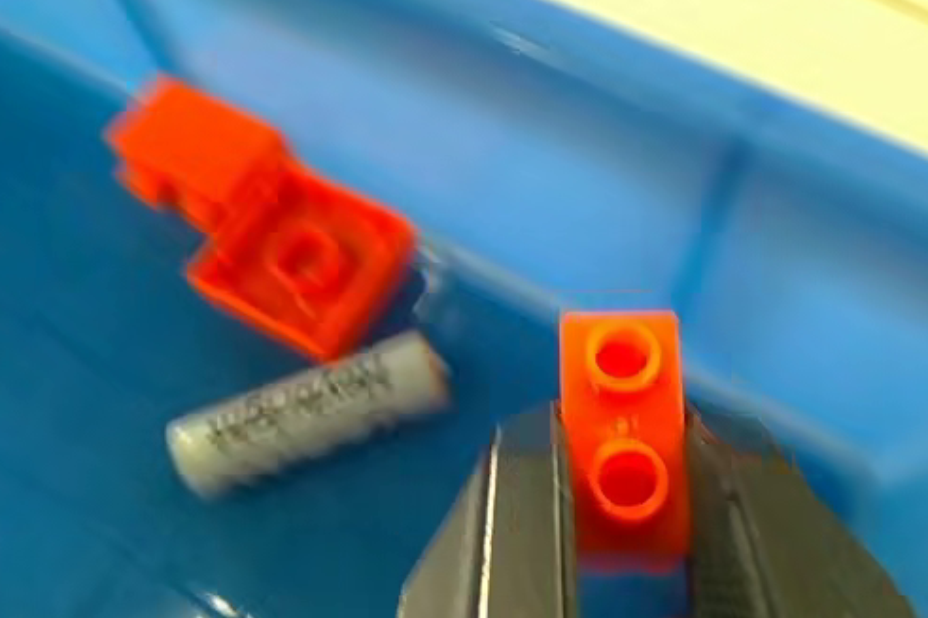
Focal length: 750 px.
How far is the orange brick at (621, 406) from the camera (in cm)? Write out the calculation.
Real size: about 3.0 cm
Endpoints: (618, 313), (627, 558)
Size in the image = sqrt((627 - 618)^2 + (558 - 313)^2) = 245 px
Distance = focal length * real size / size in the image = 750 * 3.0 / 245 = 9.2 cm
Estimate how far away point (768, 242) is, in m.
0.129
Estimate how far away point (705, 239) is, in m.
0.133
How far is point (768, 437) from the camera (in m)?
0.082
